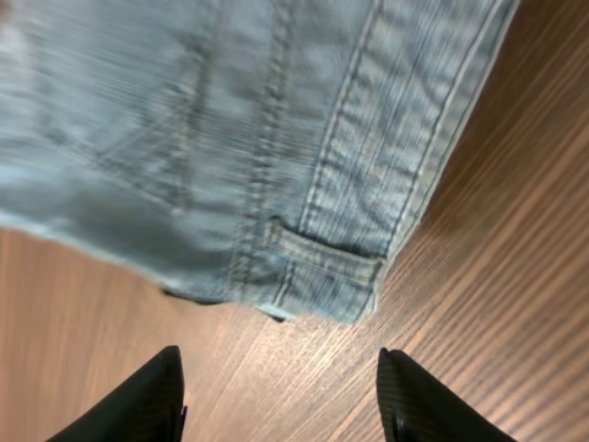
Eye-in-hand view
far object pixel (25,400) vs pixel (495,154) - pixel (25,400)
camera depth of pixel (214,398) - 37.6 cm
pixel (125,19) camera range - 23.1 cm
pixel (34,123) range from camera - 25.1 cm
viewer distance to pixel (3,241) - 56.2 cm
